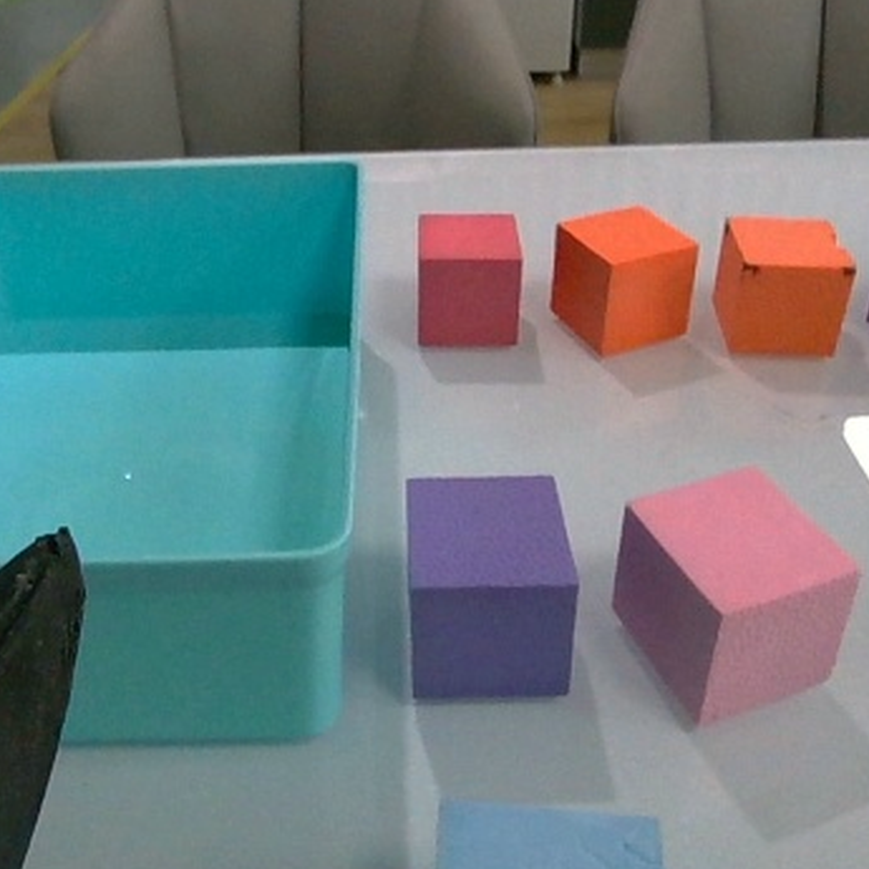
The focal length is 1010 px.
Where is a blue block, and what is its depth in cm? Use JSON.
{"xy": [499, 847], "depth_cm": 26.8}
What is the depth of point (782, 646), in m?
0.353
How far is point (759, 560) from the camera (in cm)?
35.3
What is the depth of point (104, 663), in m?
0.334
